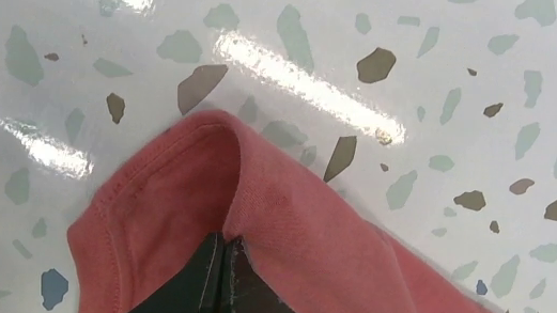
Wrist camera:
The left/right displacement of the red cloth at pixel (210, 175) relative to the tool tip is 0.01 meters to the left.
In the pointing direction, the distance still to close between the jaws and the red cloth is 0.04 meters.
